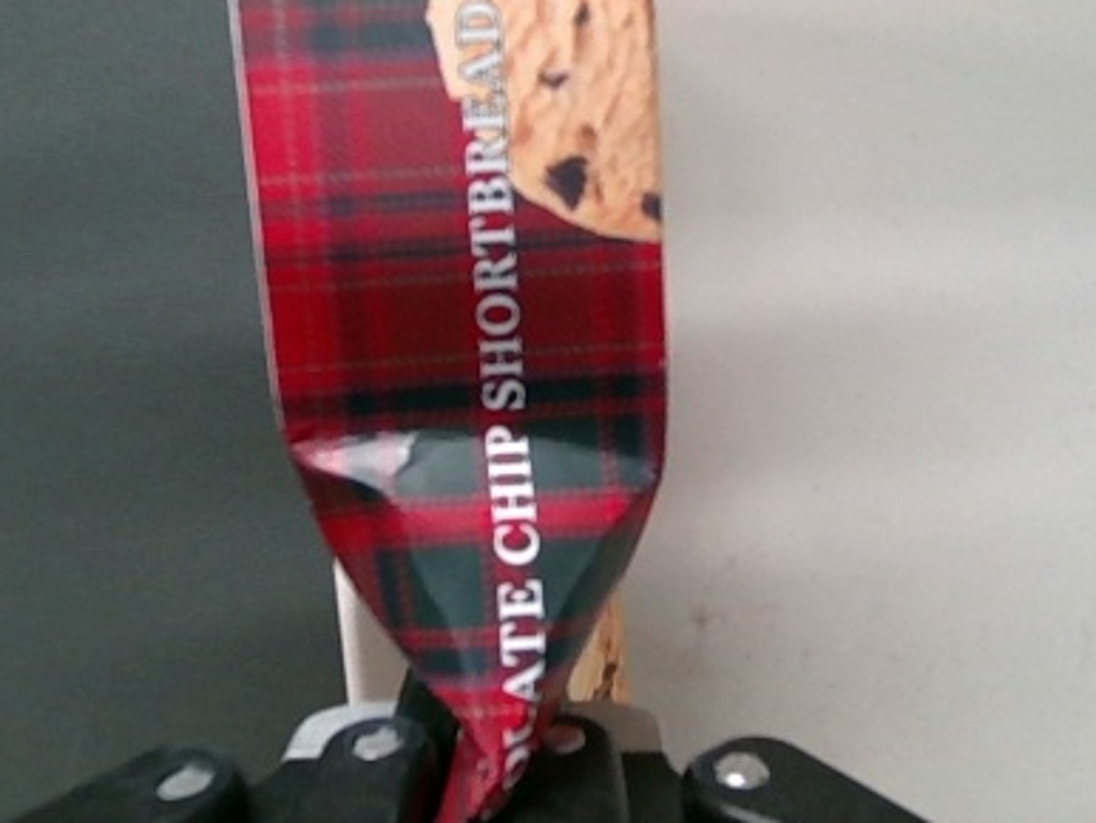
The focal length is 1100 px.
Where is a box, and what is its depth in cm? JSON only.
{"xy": [461, 330], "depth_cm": 10.2}
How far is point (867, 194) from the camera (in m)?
0.20
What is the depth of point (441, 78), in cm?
9.8
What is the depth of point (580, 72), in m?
0.10
